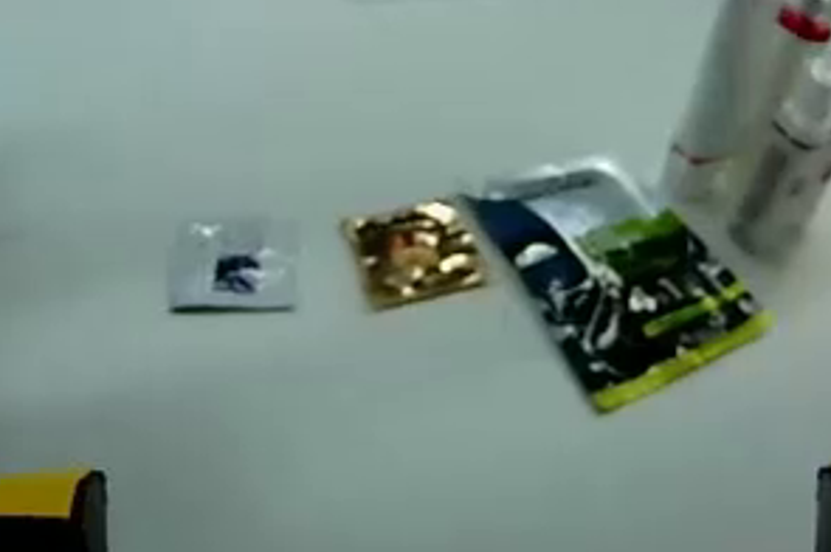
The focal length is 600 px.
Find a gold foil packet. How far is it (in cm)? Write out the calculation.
Position in the image: (415, 252)
Endpoints: (359, 266), (474, 239)
Apparent size = √((474 - 359)² + (266 - 239)²) = 118 px
Physical size ≈ 6.3 cm
Distance = focal length × physical size / apparent size = 600 × 6.3 / 118 = 32.0 cm
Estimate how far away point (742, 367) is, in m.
0.271
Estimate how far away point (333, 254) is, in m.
0.302
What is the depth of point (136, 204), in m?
0.311
